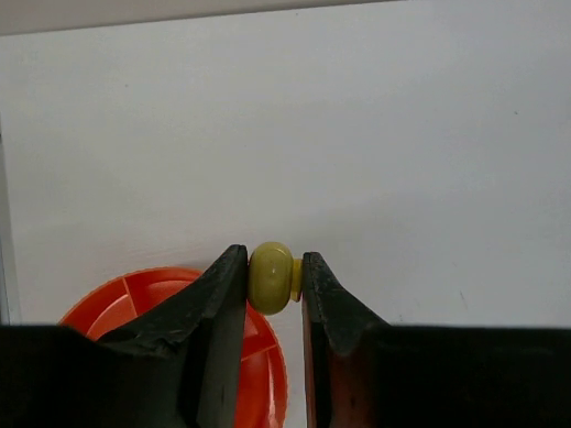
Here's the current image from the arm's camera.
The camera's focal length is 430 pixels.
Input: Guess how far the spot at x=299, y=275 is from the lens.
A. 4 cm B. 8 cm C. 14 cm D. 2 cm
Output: C
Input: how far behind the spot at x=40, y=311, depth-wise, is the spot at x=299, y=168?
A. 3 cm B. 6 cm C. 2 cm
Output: B
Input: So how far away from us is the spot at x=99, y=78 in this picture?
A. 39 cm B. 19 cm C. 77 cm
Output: A
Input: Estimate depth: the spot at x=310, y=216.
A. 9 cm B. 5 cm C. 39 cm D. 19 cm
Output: C
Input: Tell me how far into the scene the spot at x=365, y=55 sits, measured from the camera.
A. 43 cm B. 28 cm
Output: A
